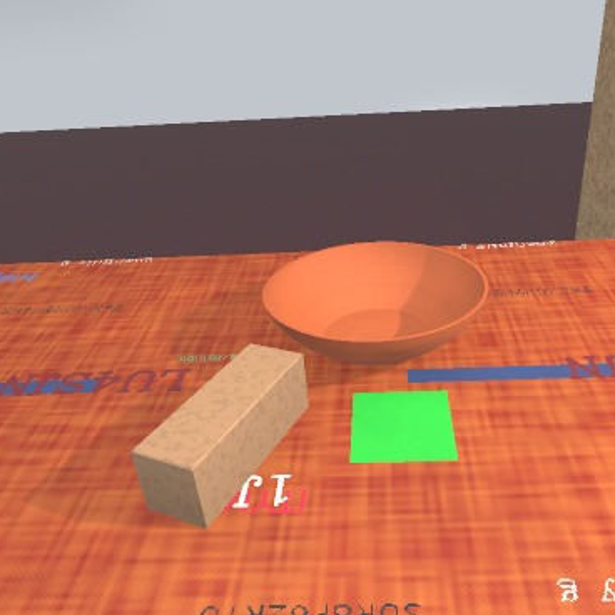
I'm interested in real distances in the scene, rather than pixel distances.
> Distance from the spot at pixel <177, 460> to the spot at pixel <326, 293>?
193 mm
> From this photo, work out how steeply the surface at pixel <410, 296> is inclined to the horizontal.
38°
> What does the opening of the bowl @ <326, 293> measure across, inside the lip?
130 mm
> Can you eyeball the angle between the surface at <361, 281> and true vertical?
47°
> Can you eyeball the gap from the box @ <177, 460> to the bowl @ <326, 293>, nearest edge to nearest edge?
12 mm
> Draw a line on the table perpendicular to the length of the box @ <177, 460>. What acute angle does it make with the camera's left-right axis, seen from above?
31°
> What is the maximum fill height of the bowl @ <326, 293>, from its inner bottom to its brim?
35 mm
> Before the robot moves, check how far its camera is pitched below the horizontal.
27°
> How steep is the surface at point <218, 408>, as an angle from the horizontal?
0°
